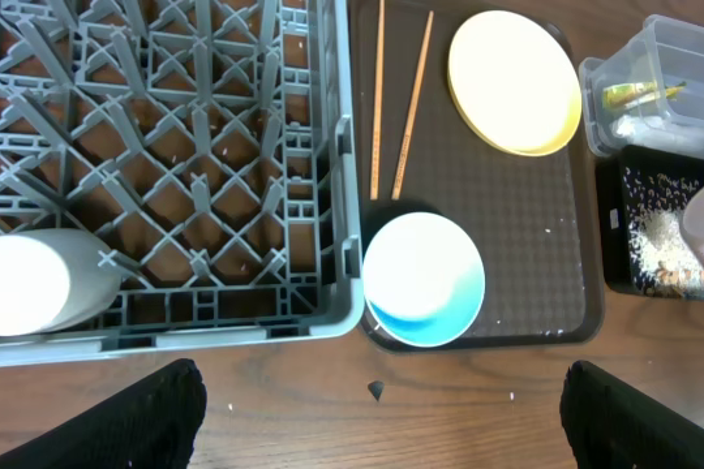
With respect to the gripper tips, the lateral displacement of the white cup at (37, 287) is 19.3 cm left.
Measured along the approach axis, the fingertips are short of the white cup at (37, 287) by 13.0 cm.
